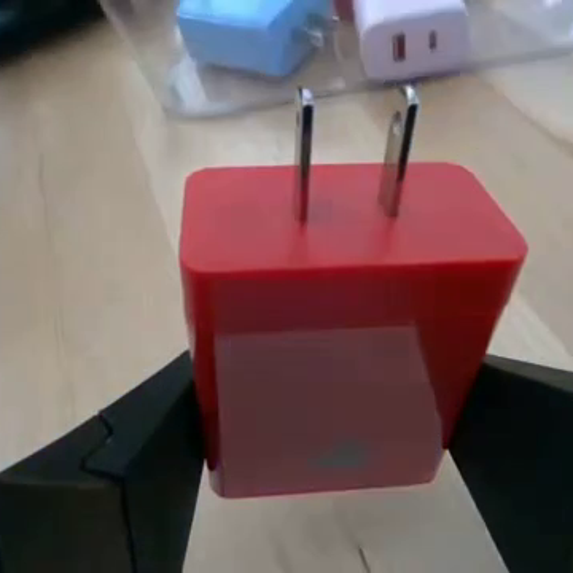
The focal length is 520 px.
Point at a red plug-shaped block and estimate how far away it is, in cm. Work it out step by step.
Pixel: (347, 293)
Edges: (185, 300), (516, 276)
Apparent size = √((516 - 185)² + (300 - 276)²) = 332 px
Actual size ≈ 4.5 cm
Depth = focal length × actual size / apparent size = 520 × 4.5 / 332 = 7.0 cm
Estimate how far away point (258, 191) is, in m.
0.077
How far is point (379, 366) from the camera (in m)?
0.078
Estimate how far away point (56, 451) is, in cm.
6.4
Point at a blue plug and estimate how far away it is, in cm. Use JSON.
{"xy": [244, 34], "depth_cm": 22.0}
